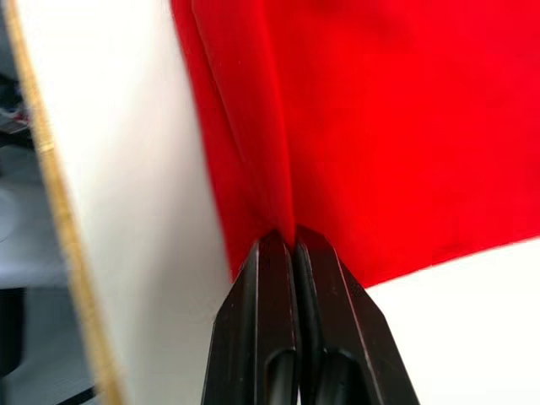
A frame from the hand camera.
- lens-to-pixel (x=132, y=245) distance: 11.7 cm
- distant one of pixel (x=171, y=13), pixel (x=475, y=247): pixel (x=171, y=13)
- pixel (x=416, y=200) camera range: 10.9 cm
